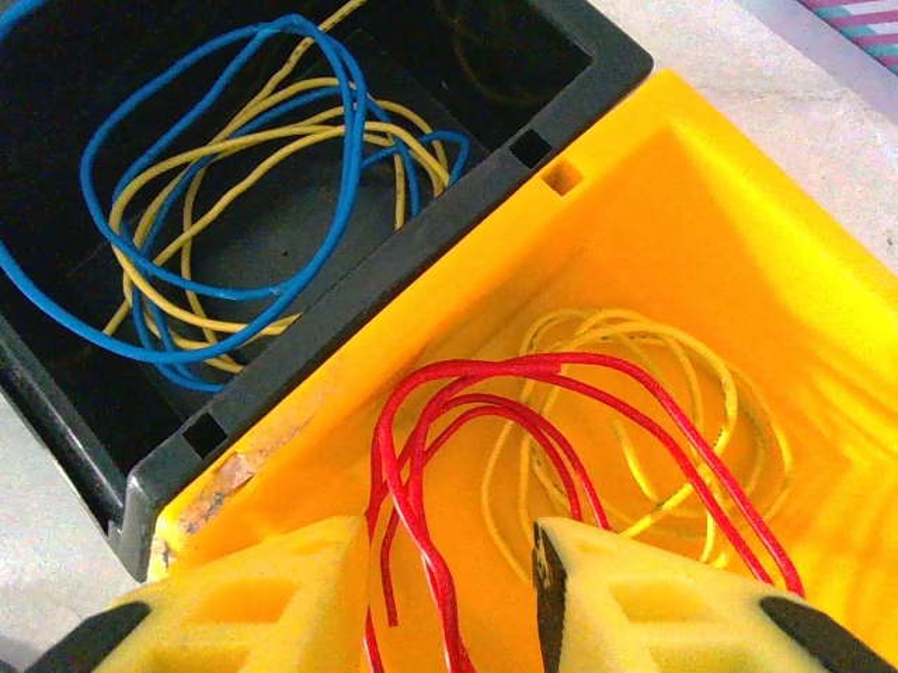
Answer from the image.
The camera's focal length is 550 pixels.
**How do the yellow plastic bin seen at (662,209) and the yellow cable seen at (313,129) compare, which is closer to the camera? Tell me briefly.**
the yellow plastic bin

